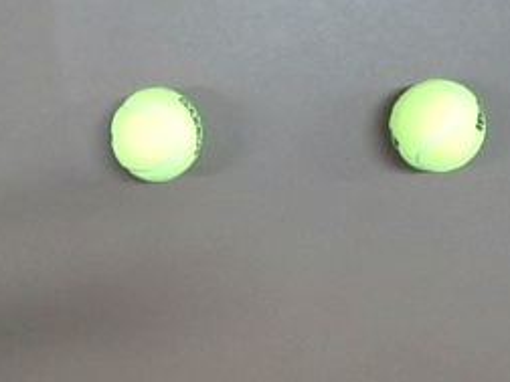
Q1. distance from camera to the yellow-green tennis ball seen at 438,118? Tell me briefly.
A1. Close to 22 inches.

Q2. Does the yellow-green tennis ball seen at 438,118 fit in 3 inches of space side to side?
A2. yes

